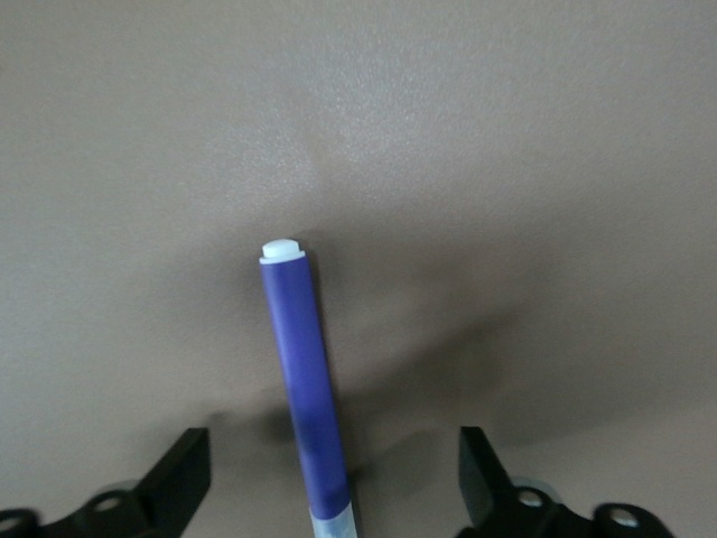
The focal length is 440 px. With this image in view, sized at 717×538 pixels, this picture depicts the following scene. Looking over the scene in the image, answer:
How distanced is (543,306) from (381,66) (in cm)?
9.3

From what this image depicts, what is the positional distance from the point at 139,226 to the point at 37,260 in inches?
1.52

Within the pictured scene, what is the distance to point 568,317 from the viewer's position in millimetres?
144

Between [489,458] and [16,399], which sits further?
[16,399]

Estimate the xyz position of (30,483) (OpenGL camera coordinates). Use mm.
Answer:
(-125, -79, -163)

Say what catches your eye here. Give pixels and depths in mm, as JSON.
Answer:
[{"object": "dark purple pen", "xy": [300, 379], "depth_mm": 141}]

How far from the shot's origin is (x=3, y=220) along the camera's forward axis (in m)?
0.145

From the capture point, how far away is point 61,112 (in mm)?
138

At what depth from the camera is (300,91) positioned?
134mm

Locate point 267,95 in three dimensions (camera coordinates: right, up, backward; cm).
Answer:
(-2.9, 5.5, -13.4)

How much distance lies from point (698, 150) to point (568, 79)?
0.153 feet

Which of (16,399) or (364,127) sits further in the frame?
(16,399)

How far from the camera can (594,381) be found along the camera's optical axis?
14.8 cm

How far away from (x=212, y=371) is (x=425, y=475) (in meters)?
0.085

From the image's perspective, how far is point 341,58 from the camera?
13.2 cm

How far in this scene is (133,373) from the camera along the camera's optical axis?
0.153 metres

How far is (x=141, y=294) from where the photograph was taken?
0.485 ft

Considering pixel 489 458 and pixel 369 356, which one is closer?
pixel 489 458
